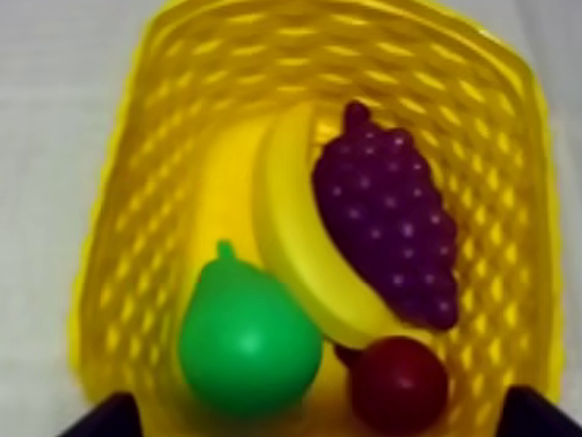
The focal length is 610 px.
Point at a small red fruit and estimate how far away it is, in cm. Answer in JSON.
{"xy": [400, 382], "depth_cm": 25.2}
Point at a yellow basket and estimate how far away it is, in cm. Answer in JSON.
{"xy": [137, 217], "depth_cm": 24.4}
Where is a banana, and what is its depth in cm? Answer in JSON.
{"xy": [294, 241], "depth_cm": 29.4}
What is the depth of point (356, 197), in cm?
29.4
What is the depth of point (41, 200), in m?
0.308
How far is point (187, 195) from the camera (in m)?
0.301
